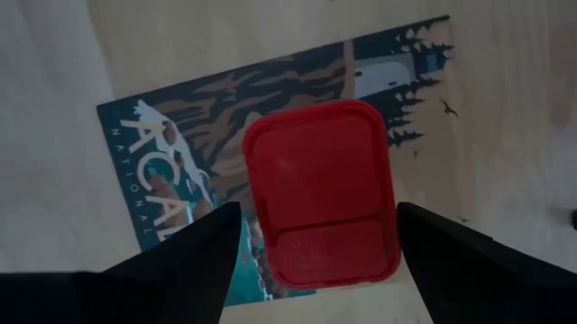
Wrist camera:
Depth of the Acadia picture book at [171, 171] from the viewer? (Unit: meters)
0.191
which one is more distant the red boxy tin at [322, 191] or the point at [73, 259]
point at [73, 259]
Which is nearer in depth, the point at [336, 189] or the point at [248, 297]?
point at [336, 189]
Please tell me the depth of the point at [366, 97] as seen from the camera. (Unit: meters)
0.171
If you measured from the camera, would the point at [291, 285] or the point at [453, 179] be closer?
point at [291, 285]
